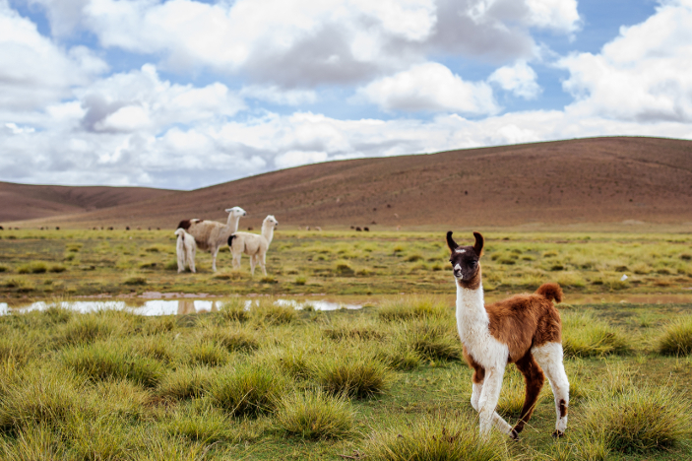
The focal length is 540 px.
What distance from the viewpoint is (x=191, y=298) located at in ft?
47.2

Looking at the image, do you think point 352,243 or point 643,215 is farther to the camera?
point 643,215

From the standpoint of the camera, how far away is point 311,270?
801 inches

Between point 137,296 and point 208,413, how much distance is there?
10.5 m

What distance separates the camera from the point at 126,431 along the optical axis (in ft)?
15.1

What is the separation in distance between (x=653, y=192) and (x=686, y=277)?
63.3 meters

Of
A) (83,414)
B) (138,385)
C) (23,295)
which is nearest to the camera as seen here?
(83,414)

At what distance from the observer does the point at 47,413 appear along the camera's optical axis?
15.3 ft

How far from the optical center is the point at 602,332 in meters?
7.59

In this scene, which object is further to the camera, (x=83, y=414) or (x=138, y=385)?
(x=138, y=385)

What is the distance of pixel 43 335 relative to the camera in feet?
27.2

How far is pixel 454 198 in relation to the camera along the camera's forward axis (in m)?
78.9

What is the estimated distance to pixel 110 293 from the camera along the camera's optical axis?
15100 mm

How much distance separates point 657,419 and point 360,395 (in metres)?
2.86

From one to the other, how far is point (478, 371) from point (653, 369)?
11.7 feet

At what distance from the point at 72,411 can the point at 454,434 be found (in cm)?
315

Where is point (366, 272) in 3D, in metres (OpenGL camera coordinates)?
(0.76, -1.51, -19.28)

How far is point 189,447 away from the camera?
4223 millimetres

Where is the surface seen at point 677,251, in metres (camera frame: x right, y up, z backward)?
(16.45, -1.05, -25.79)

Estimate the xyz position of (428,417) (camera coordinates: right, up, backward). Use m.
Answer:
(0.73, -1.64, -4.70)

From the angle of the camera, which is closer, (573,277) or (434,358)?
(434,358)

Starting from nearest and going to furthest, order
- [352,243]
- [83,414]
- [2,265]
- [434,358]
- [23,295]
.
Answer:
[83,414], [434,358], [23,295], [2,265], [352,243]

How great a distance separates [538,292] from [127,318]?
6.98 meters
